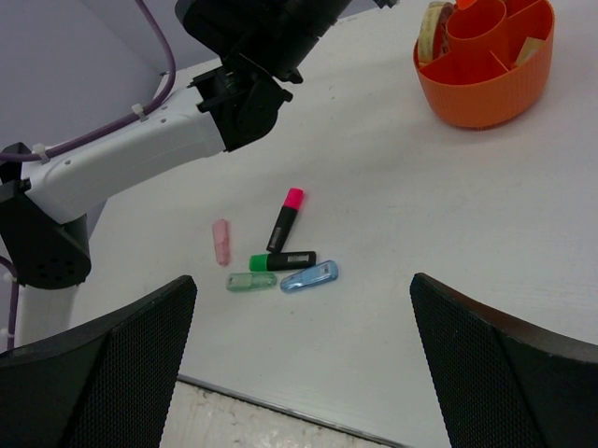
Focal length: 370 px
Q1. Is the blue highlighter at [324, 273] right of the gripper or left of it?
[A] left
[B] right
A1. [B] right

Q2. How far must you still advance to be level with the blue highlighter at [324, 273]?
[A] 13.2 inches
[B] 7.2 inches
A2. [B] 7.2 inches

